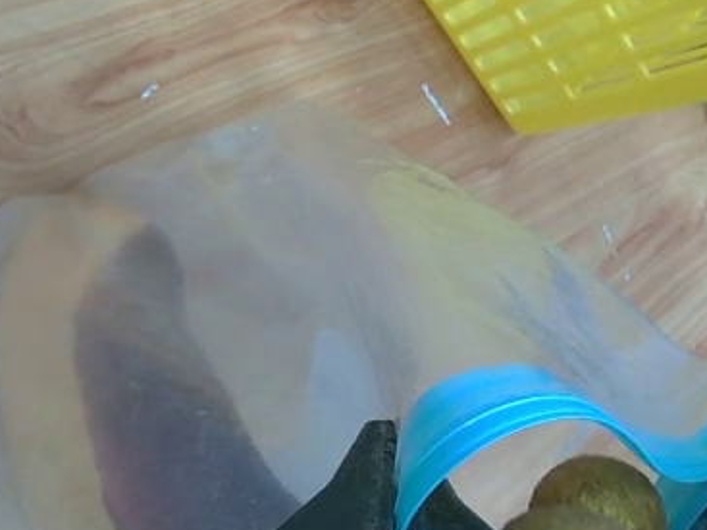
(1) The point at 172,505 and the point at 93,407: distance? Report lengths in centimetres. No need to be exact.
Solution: 5 cm
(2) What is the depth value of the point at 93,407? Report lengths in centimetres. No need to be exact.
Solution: 33 cm
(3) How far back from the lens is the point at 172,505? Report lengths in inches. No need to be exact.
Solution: 13 in
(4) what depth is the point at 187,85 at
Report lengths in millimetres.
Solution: 365 mm
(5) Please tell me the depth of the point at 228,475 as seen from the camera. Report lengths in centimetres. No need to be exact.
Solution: 32 cm
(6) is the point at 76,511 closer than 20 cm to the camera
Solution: No
